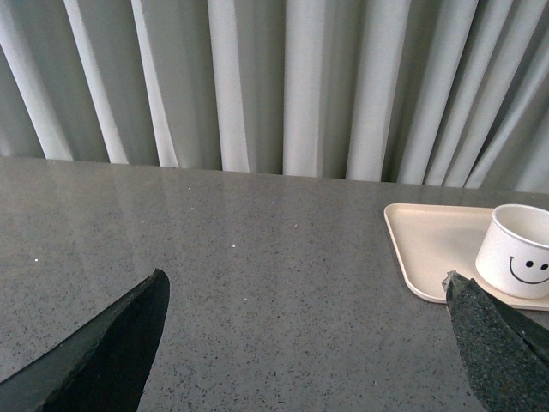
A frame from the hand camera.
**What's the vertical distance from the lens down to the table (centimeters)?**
29.8 cm.

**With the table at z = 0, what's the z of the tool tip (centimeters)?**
22.8 cm.

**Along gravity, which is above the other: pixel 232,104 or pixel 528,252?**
Pixel 232,104.

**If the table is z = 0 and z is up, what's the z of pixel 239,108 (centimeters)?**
14.3 cm.

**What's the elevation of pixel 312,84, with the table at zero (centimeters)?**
18.9 cm.

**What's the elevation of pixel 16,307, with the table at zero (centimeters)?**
0.0 cm.

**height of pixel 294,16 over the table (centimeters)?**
29.3 cm.

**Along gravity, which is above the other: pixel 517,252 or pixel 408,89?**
Pixel 408,89.

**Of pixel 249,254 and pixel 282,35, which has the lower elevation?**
Pixel 249,254.

